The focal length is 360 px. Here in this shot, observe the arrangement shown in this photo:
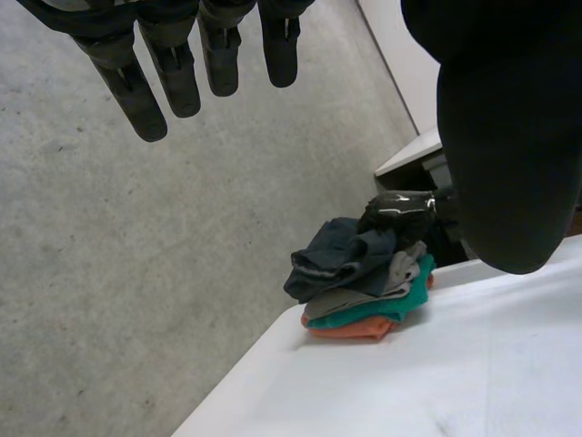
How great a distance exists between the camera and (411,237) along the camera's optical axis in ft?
1.931

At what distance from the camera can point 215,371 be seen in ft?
2.520

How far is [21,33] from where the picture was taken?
0.681 meters

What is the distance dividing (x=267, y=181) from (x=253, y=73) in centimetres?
42.2

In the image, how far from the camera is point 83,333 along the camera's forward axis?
59.9cm

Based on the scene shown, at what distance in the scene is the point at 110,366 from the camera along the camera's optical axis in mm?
615

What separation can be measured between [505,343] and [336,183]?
104.9 cm

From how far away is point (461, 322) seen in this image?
53.4cm

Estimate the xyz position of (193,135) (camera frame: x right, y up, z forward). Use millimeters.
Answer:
(-259, 227, 936)

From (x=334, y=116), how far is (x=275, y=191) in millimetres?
681

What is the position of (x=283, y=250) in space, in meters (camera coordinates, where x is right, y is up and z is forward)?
(-0.026, -0.087, 1.064)

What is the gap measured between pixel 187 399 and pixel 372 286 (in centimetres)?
43.5

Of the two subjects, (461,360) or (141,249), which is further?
(141,249)

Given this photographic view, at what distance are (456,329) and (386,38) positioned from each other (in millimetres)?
2483

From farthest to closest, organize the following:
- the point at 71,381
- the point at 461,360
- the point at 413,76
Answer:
the point at 413,76 → the point at 71,381 → the point at 461,360

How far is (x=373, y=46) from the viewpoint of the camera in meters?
2.484

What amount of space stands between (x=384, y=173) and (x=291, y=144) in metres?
0.746

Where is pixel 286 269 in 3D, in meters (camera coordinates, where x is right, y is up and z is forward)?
(-0.015, -0.142, 1.052)

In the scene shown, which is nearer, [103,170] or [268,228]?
[103,170]

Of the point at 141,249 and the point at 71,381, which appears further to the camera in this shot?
the point at 141,249

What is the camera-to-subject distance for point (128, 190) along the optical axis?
2.453 feet

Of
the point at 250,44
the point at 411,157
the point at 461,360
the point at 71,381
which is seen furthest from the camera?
the point at 411,157

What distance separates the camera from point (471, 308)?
55.7 centimetres
